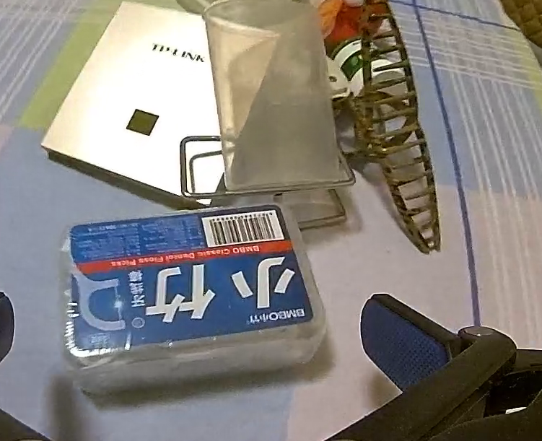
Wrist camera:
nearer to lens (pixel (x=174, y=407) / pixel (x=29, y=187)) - Pixel (x=174, y=407).
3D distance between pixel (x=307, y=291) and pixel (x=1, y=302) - 97mm.
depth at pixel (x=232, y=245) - 182mm.
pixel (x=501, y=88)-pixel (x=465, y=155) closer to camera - Pixel (x=465, y=155).
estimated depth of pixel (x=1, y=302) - 112mm.
